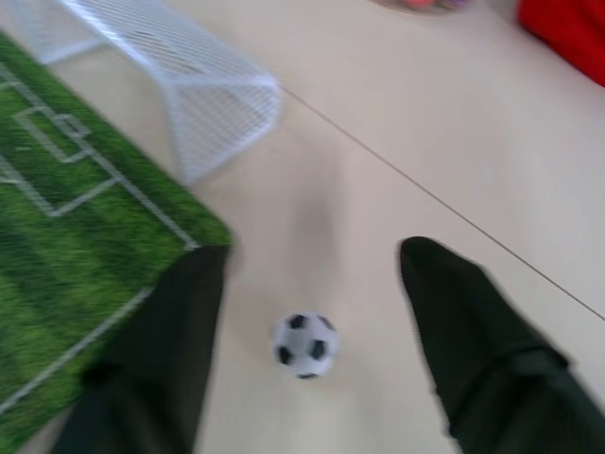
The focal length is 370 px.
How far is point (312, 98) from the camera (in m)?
0.221
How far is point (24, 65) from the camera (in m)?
0.200
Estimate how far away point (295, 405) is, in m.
0.125
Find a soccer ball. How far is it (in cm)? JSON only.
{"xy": [305, 340], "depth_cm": 12.6}
